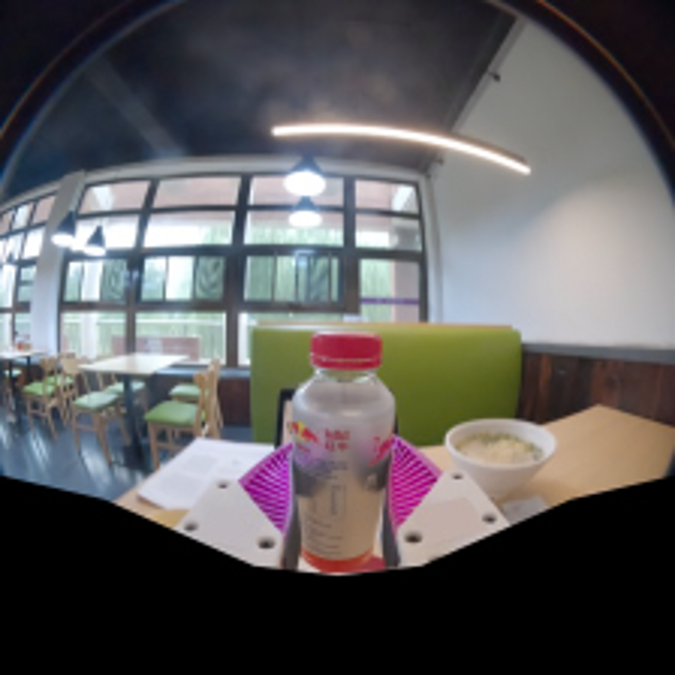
**Question:** Locate a white bowl and estimate the distance from the camera (metres).
**Answer:** (498,456), 0.31 m

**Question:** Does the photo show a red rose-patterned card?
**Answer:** nope

